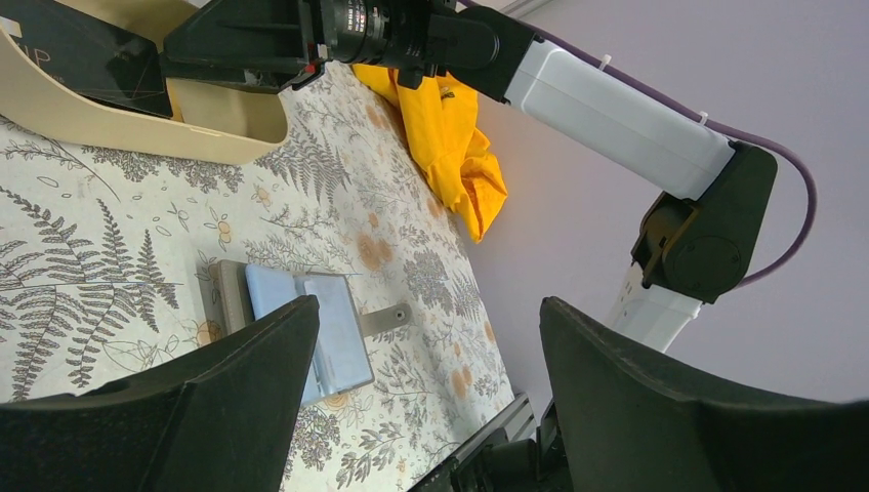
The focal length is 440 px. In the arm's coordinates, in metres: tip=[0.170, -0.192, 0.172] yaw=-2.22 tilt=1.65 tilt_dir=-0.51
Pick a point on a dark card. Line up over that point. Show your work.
Dark card: pixel (97, 58)
Spot straight below the gripper: (127, 428)
Offset right in the image ≈ -0.125 m
Offset up in the image ≈ 0.151 m
Image right, in the arm's axes = (cos(yaw), sin(yaw)) = (cos(-2.22), sin(-2.22)) = (-0.605, -0.797)
Image up, in the arm's axes = (-sin(yaw), cos(yaw)) = (0.797, -0.605)
Move = offset right * image right + offset up * image up = -0.125 * (-0.605, -0.797) + 0.151 * (0.797, -0.605) = (0.196, 0.008) m
Target = tip + move = (0.170, -0.192) + (0.196, 0.008) = (0.366, -0.184) m
Length of the move = sqrt(0.196^2 + 0.008^2) = 0.196 m
Lined up before the move (within 0.02 m)? 0.196 >= 0.02, so no
